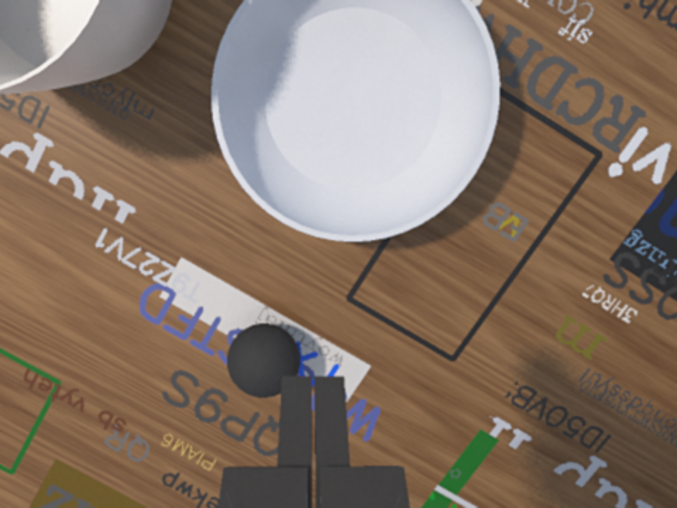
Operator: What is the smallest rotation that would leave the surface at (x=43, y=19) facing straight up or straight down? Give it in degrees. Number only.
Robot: 0
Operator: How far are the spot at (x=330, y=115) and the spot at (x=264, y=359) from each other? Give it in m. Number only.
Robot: 0.14
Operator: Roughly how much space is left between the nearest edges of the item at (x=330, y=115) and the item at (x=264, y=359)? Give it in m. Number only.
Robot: 0.06
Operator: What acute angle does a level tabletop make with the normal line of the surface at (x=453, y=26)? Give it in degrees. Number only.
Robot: 33
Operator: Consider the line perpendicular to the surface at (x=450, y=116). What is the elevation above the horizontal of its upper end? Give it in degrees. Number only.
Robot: 50
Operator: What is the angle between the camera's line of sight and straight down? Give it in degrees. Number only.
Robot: 14
